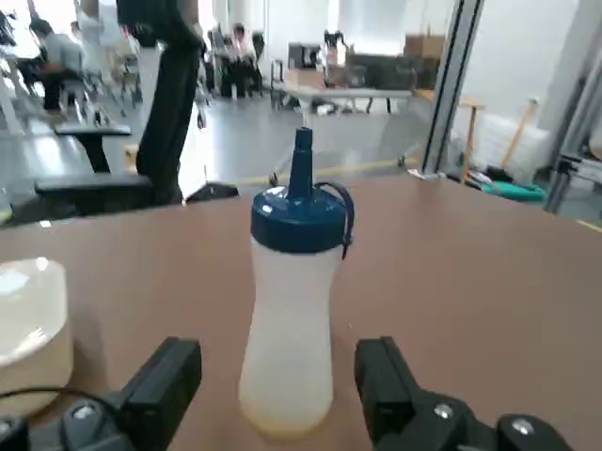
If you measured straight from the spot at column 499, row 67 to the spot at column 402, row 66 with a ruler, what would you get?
52.9 inches.
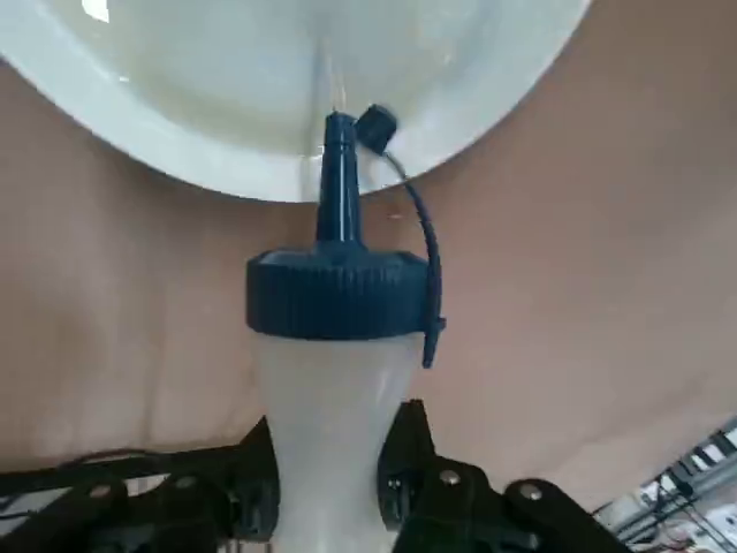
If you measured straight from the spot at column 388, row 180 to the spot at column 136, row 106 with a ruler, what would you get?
3.4 inches.
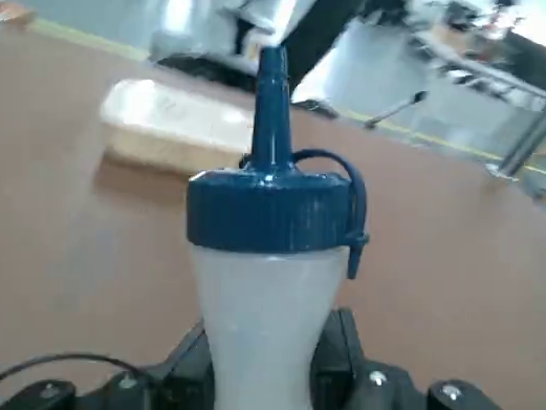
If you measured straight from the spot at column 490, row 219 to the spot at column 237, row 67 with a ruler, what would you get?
30.6 inches.
